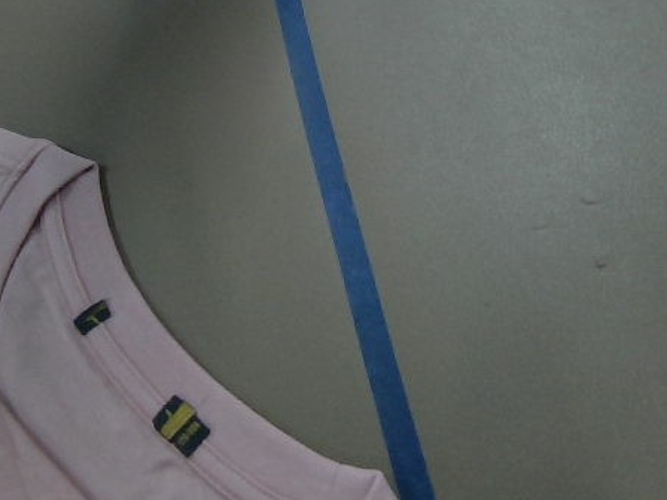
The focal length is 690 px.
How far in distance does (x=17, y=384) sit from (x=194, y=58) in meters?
0.14

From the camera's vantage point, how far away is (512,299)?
22.0cm

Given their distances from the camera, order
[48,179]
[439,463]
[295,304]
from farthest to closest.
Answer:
[48,179] → [295,304] → [439,463]

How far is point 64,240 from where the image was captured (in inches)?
9.89

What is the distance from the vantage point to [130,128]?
26.2 cm

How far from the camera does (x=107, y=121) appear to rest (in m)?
0.27

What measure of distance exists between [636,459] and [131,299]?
0.17m

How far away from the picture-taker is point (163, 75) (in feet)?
0.88

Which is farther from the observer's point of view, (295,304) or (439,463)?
(295,304)

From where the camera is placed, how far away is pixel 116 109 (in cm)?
26.6

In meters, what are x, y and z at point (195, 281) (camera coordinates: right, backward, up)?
(-0.048, -0.238, -0.011)

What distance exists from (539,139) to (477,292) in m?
0.06

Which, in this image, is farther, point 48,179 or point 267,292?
point 48,179

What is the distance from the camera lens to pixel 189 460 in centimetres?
21.9

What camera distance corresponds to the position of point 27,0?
0.955ft

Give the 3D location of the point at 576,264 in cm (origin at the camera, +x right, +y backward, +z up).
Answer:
(7.6, -22.0, -0.4)

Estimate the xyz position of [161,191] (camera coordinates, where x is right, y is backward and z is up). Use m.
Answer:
(-0.064, -0.252, 0.022)

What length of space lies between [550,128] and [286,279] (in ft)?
0.34

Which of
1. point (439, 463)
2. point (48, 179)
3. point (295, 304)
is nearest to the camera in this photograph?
point (439, 463)

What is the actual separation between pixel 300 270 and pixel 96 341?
7.5 centimetres

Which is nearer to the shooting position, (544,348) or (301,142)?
(544,348)

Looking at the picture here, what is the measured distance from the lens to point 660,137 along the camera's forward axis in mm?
229

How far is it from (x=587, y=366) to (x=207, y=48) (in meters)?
0.18
